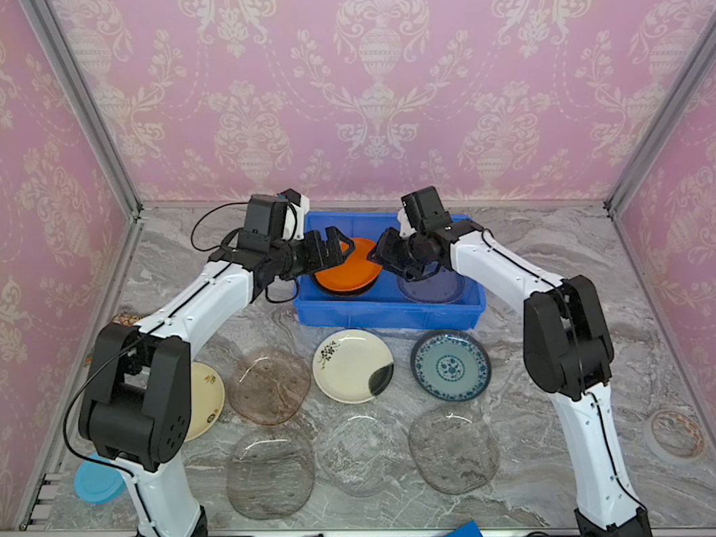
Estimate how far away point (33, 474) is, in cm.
89.2
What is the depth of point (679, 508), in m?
0.804
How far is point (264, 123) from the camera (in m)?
1.094
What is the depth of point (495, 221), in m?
1.209
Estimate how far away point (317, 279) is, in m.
1.058
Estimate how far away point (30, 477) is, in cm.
88.9
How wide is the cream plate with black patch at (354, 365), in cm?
15.7
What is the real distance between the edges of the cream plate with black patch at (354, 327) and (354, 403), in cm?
14.6
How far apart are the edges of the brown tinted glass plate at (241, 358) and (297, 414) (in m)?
0.159
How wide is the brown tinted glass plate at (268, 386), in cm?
14.5
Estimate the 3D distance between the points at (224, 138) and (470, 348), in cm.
69.3
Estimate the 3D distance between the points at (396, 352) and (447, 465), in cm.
22.2
